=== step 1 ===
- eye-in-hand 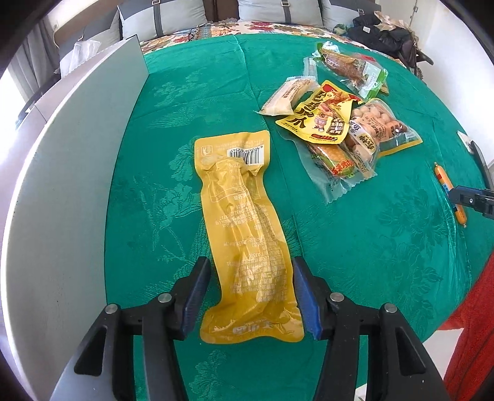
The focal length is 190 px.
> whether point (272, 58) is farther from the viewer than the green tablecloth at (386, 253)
yep
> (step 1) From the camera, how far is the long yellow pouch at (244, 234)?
Close to 11.9 cm.
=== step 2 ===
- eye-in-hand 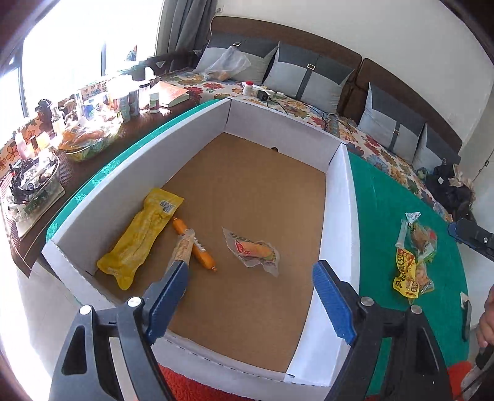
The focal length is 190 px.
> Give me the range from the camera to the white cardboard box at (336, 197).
Roughly 32.5 cm.
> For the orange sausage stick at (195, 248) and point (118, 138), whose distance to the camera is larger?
Point (118, 138) is more distant.
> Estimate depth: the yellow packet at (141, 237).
That's 22.9 cm.
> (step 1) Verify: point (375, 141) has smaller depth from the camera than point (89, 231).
nope
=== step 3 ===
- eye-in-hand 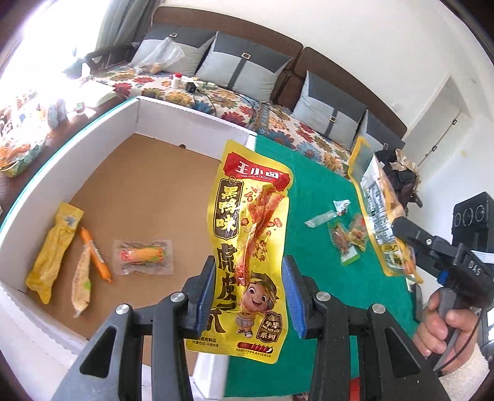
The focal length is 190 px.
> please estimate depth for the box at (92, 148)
25.6 cm, roughly.
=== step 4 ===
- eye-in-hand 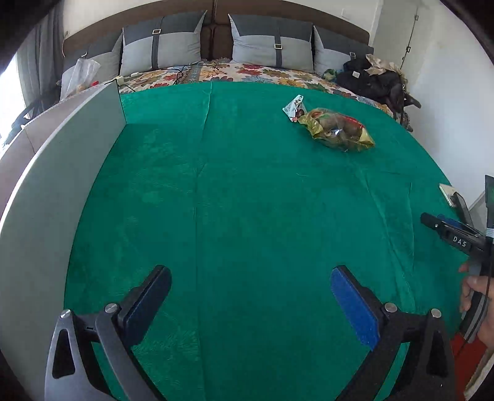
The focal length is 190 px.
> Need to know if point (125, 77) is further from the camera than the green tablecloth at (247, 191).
yep
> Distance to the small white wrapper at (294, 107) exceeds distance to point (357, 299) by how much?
It's 24.1 cm farther away.
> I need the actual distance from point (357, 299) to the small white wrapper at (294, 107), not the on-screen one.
My estimate is 34.1 cm.
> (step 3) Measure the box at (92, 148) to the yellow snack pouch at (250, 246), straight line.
Looks like 35.4 cm.
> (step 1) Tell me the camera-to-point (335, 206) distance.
About 15.2 cm from the camera.
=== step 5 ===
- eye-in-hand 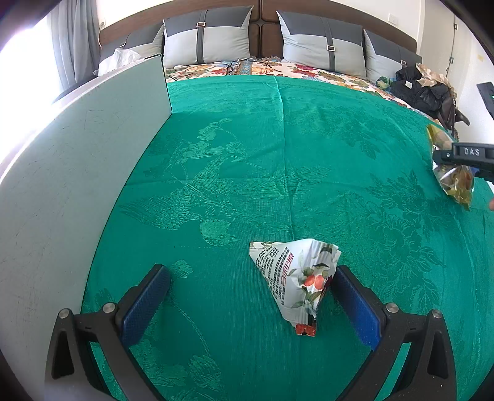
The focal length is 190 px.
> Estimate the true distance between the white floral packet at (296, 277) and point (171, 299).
Straight line: 7.7 cm.
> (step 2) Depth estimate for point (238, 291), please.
Depth: 24.1 cm.
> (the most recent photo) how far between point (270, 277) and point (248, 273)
2.1 cm or so.
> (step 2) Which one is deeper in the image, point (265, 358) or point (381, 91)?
My answer is point (381, 91).
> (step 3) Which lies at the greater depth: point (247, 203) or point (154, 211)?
Farther: point (154, 211)
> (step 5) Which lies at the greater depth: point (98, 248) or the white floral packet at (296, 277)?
Point (98, 248) is further away.
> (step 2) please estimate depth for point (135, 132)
Around 54.7 cm.
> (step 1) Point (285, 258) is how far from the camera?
Around 11.7 cm.
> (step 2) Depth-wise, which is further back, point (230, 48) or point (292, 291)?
Point (230, 48).
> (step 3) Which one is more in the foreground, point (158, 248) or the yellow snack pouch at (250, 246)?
The yellow snack pouch at (250, 246).
